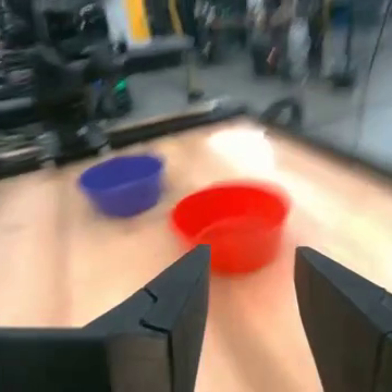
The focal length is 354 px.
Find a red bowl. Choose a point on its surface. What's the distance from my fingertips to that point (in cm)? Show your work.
Where the fingertips would meet: at (261, 258), depth ≈ 10.9 cm
Red bowl: at (231, 225), depth ≈ 40.2 cm
Ahead = object depth − fingertip depth = 40.2 − 10.9 = 29.3 cm
Right of the fingertips ≈ -0.6 cm
Down from the fingertips ≈ 1.4 cm
Distance = √(ahead² + right² + down²) = √(29.3² + (-0.6)² + 1.4²) = 29.3 cm
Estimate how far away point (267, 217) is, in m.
0.386
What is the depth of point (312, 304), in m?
0.089
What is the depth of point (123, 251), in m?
0.405
